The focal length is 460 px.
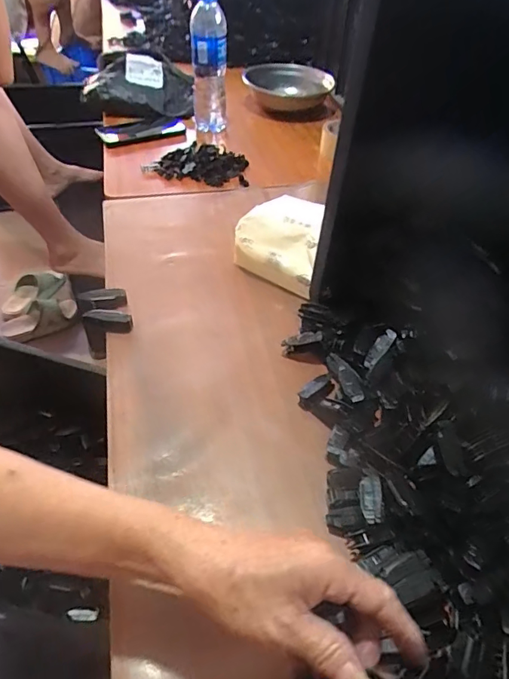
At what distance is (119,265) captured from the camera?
639 millimetres

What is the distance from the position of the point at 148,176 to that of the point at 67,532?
0.686 metres

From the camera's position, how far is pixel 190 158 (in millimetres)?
820

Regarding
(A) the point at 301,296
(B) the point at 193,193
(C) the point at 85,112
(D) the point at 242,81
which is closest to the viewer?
(A) the point at 301,296

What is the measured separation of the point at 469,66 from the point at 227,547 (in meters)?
0.431

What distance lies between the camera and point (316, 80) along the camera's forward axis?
3.857 ft

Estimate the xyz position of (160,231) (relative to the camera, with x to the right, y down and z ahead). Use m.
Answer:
(-0.146, -0.167, 0.707)

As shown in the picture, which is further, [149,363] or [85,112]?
[85,112]

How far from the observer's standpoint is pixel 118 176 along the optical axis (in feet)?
2.669

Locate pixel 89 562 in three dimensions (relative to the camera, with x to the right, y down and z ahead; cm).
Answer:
(-10.1, 13.6, 27.8)

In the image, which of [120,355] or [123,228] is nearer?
[120,355]

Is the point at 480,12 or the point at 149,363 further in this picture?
the point at 149,363

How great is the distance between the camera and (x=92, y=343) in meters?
1.256

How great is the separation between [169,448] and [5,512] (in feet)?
0.633

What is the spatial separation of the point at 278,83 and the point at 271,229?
72.0cm

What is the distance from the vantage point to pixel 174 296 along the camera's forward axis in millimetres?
588

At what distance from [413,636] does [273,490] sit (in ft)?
0.638

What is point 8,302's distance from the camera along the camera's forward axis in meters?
1.462

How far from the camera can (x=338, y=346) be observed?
517mm

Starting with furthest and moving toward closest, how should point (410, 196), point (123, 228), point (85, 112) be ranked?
point (85, 112), point (123, 228), point (410, 196)

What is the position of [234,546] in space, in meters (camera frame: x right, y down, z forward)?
(-0.012, 0.120, 0.266)

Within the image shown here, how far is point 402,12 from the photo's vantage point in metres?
0.356

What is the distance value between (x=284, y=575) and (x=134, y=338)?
0.351m
